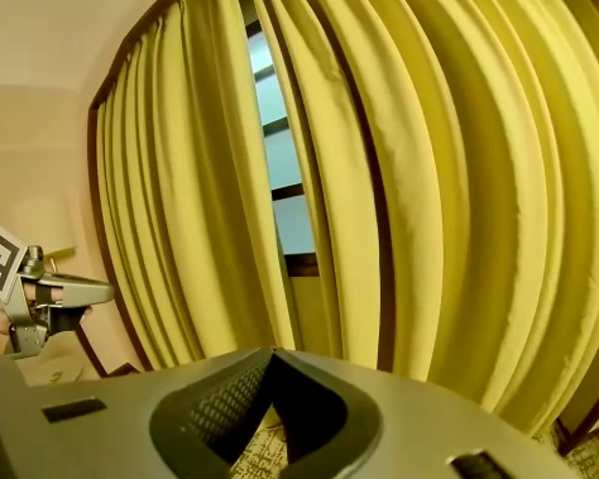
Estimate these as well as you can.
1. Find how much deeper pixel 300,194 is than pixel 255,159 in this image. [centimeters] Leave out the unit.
23.0
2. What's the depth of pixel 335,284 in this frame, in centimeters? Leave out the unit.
49.7
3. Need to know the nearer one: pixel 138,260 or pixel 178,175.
pixel 178,175
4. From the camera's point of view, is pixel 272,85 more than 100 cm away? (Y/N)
N
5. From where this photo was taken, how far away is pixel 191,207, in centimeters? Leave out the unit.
61.7
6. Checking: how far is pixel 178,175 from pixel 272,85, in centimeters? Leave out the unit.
51.5
